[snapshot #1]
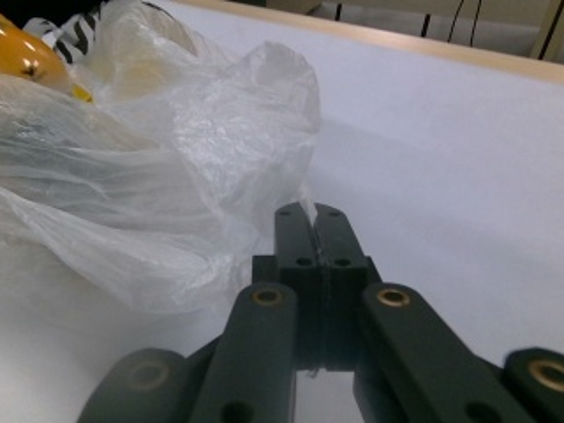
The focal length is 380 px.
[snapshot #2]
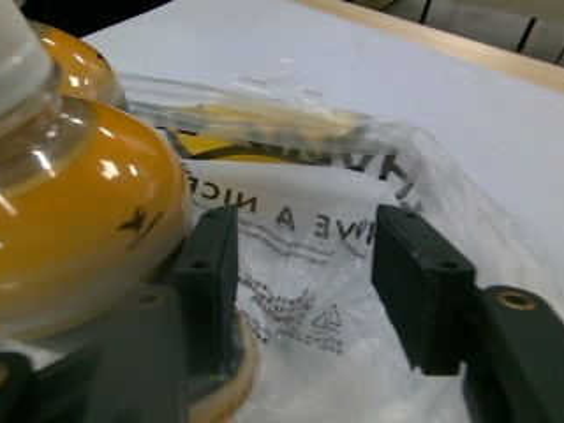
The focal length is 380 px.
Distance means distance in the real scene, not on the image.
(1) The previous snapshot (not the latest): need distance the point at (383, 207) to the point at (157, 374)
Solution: Estimated: 214 mm.
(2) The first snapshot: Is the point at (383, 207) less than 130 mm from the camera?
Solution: no
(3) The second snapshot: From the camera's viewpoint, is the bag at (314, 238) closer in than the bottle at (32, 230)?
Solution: no
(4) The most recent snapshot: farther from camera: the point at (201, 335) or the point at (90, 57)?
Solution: The point at (90, 57).
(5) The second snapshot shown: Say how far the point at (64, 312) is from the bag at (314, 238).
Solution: 148 mm
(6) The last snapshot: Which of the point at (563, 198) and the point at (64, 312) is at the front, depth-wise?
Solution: Pretty sure it's the point at (64, 312).
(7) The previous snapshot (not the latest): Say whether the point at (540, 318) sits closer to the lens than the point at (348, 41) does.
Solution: yes
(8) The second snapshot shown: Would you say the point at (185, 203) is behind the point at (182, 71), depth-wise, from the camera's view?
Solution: no
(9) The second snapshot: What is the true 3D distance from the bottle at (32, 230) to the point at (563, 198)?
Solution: Around 263 mm.
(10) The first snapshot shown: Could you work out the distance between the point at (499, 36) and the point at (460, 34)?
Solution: They're about 130 mm apart.
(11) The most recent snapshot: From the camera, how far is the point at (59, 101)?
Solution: I'd say 73 mm.
